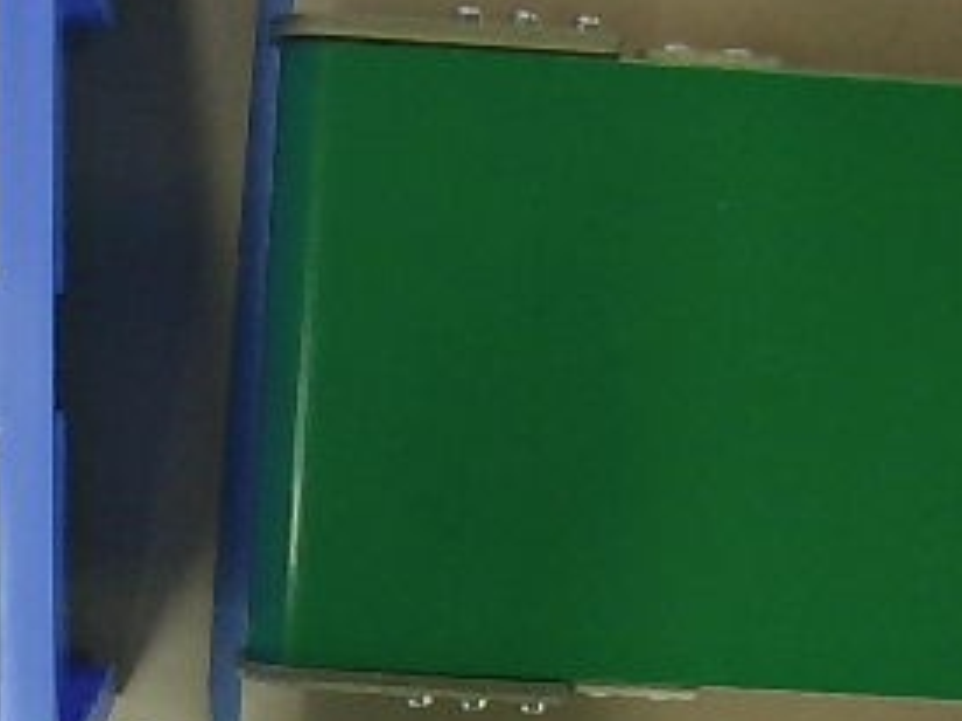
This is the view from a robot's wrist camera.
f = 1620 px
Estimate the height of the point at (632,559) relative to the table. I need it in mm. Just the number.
72
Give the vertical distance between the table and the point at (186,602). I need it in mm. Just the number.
0
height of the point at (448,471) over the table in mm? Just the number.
72
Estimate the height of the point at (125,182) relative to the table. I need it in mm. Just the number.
0
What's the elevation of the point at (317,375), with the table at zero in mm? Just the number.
72
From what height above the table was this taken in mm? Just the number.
460
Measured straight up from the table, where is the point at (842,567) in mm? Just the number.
72
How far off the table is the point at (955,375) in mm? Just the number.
71
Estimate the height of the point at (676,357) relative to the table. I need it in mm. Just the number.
72
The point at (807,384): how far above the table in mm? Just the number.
72
